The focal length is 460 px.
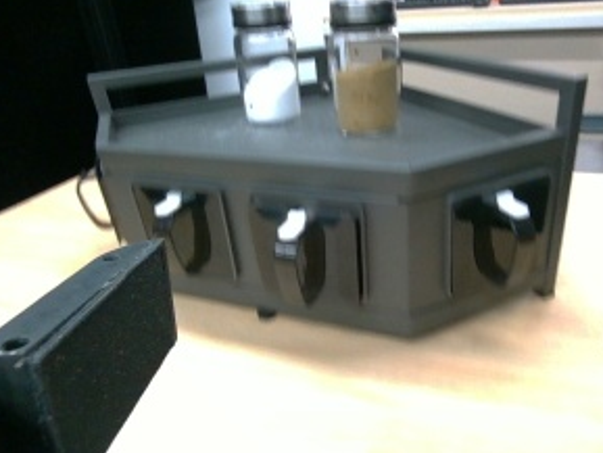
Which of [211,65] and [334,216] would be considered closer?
[334,216]

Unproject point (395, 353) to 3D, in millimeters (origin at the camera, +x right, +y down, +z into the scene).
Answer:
(55, 74, 258)

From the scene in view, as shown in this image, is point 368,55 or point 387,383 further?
point 368,55

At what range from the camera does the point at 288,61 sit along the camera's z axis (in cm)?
46.3

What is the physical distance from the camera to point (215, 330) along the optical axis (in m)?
0.300

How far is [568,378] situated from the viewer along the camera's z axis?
22.0cm

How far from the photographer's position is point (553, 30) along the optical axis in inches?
59.24

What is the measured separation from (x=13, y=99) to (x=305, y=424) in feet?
4.108

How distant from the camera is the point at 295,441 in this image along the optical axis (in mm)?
219

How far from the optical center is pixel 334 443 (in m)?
0.214

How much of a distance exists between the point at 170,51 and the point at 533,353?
1.383 meters

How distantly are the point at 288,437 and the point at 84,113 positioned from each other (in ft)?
4.532

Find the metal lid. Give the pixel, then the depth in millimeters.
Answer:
(362, 11), 377 millimeters

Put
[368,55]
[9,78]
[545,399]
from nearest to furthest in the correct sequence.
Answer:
[545,399], [368,55], [9,78]

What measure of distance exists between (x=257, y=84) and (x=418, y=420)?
35.6cm

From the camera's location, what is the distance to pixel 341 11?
383 mm

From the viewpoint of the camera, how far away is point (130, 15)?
1363mm

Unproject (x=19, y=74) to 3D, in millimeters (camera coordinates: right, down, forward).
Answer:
(-690, -377, 1190)
